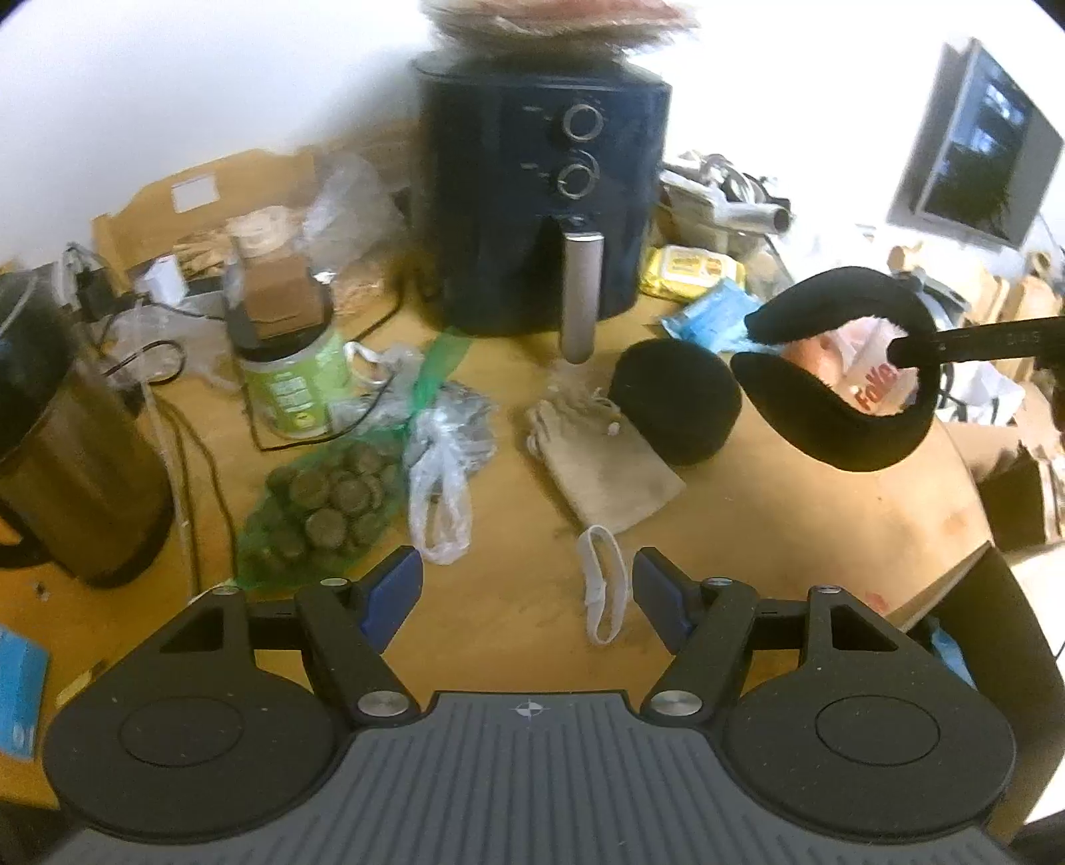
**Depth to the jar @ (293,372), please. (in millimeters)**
Its depth is about 354 mm.

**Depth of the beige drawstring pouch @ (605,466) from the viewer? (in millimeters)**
Roughly 393 mm from the viewpoint.

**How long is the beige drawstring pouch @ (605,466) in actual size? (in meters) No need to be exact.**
Roughly 0.14 m at its longest.

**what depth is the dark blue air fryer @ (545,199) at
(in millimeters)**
I'd say 375 mm.

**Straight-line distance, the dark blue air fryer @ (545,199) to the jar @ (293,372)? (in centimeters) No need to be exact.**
~25 cm

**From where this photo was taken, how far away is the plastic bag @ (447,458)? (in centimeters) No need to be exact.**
Somewhere near 38 cm.

